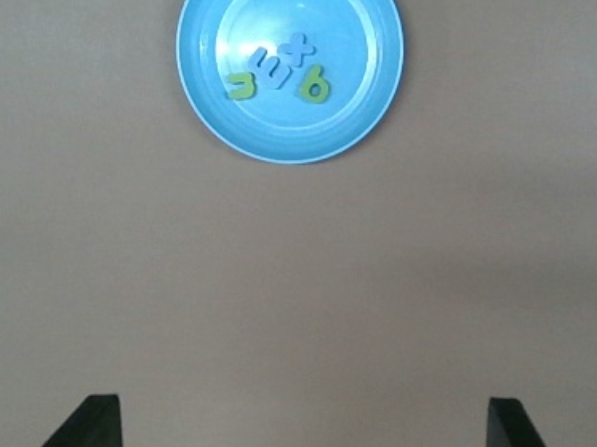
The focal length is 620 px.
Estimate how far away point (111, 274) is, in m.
0.599
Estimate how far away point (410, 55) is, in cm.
56.8
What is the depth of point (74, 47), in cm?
56.6
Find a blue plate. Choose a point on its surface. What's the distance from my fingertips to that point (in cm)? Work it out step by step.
Where the fingertips would meet: at (303, 432), depth: about 16.4 cm
Blue plate: at (290, 26), depth: about 55.8 cm
Ahead = object depth - fingertip depth = 55.8 - 16.4 = 39.4 cm
Right of the fingertips: about -3.7 cm
Down from the fingertips: about -21.6 cm
Straight-line distance = sqrt(ahead^2 + right^2 + down^2) = sqrt(39.4^2 + (-3.7)^2 + (-21.6)^2) = 45.1 cm
